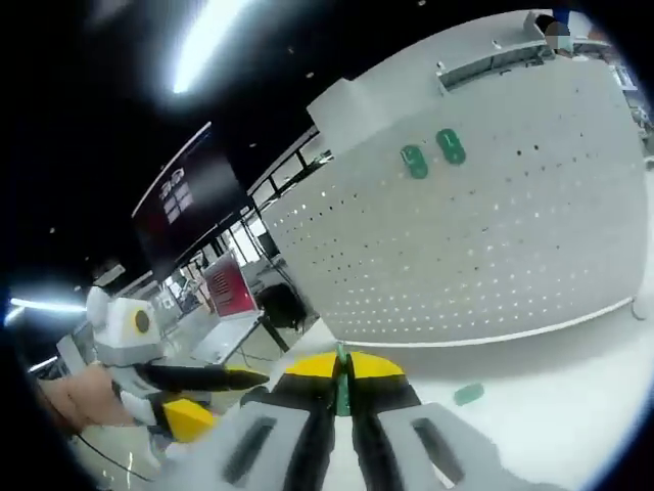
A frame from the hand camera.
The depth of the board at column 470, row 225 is 23.7cm.
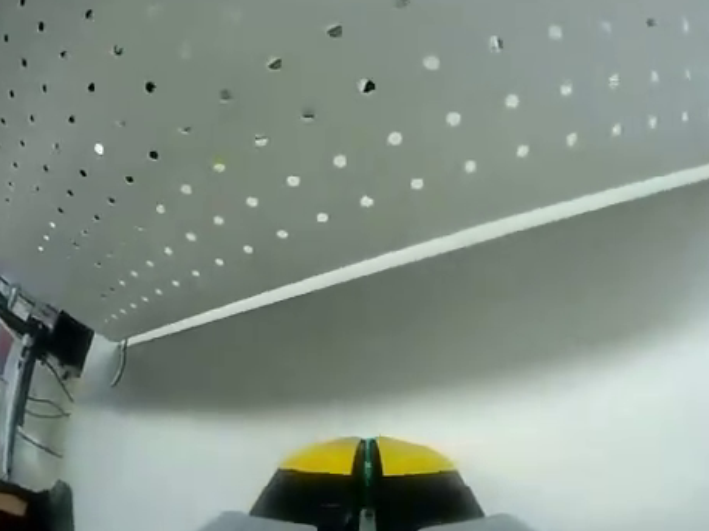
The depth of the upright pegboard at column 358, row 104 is 11.6cm.
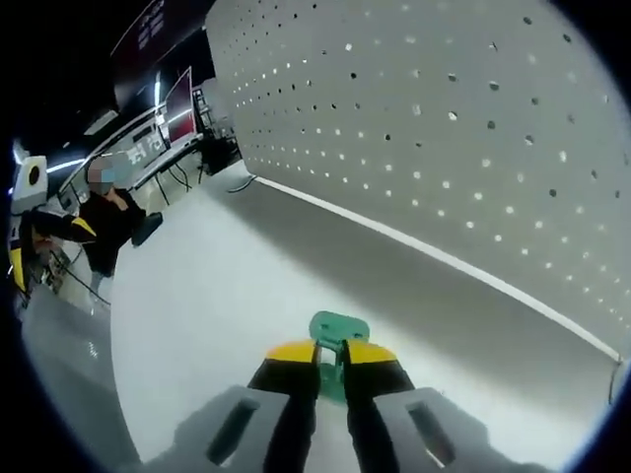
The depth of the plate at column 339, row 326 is 14.4cm.
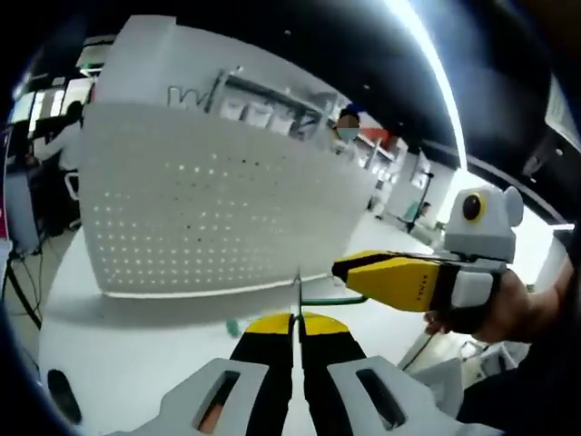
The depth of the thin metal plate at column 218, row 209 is 32.8cm.
